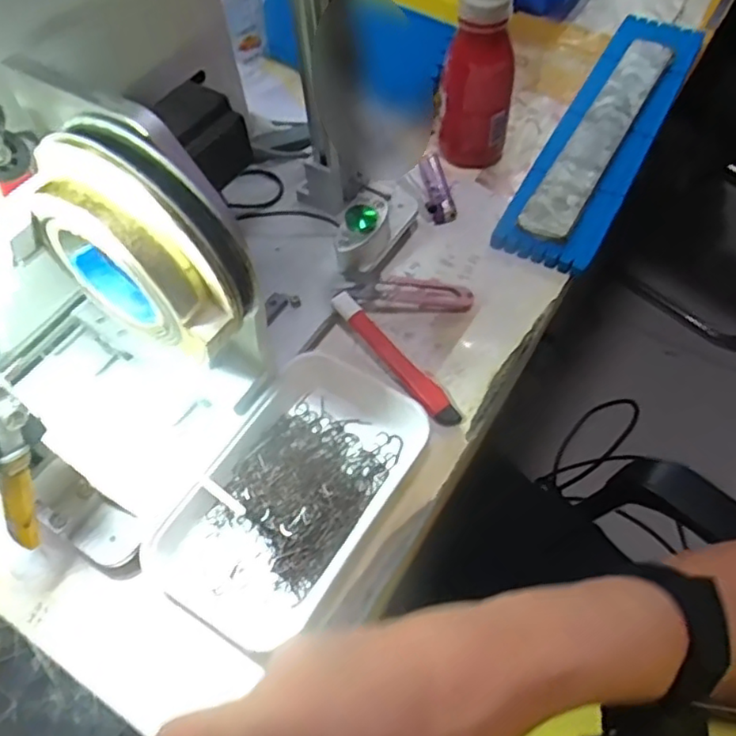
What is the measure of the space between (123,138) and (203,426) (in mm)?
184

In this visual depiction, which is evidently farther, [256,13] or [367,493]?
[256,13]

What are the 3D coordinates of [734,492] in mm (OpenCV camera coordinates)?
(881, 300, 1503)

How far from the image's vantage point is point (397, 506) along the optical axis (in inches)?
15.22

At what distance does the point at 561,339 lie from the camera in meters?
1.44

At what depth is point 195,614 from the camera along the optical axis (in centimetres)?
36.2

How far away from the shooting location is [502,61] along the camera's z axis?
48.9 cm

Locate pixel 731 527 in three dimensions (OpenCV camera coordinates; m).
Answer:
(0.279, 0.122, 0.477)

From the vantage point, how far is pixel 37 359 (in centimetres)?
42.4

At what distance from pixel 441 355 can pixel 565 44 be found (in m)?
0.37

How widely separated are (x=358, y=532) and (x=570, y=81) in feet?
1.51

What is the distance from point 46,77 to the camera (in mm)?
293

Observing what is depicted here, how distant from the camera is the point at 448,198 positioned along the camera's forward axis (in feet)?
1.69

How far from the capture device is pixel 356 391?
1.377 feet

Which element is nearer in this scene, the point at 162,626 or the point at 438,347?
the point at 162,626

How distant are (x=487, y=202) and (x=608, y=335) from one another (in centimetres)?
95.2

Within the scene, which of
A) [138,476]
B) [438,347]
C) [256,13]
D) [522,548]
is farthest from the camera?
[522,548]

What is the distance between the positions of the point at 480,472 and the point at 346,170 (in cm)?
34.7

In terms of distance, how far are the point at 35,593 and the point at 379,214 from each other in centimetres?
32.9

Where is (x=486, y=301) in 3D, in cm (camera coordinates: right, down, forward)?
(8.9, -4.9, 47.6)

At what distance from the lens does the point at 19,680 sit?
0.34 m

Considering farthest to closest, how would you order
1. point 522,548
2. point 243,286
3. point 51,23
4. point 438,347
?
point 522,548
point 438,347
point 51,23
point 243,286

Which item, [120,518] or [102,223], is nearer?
[102,223]
